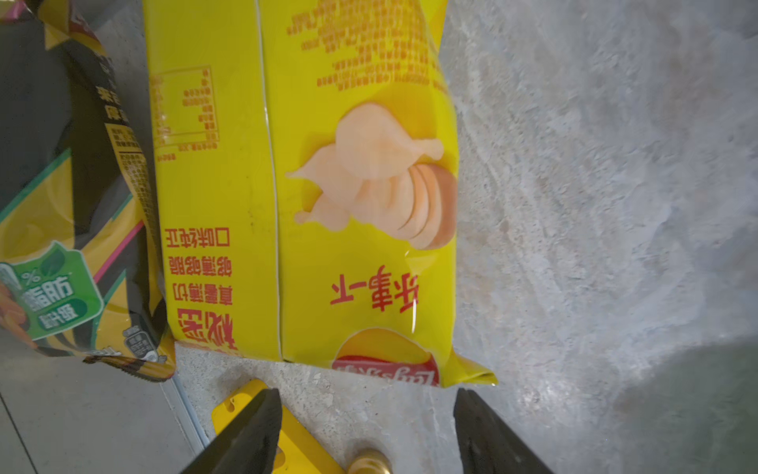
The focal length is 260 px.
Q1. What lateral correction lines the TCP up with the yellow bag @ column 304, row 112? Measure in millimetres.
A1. left by 22 millimetres

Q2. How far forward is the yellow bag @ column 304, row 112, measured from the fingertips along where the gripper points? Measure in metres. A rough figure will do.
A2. 0.04 metres

